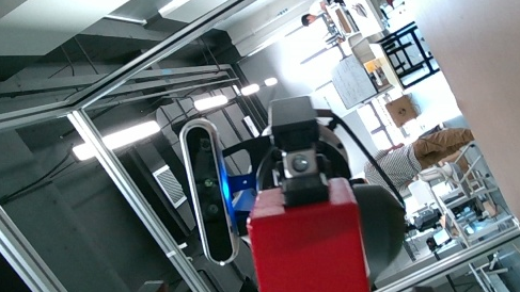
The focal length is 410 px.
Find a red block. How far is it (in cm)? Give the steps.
Pixel: (308, 246)
Edge pixels: (254, 258), (361, 240)
Apparent span = sqrt((361 - 254)**2 + (258 - 240)**2) = 109 px
Real span ~ 5.3 cm
Distance = focal length * real span / apparent span = 410 * 5.3 / 109 = 19.9 cm
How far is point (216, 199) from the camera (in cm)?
30.5
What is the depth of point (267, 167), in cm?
28.4
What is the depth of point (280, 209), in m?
0.205
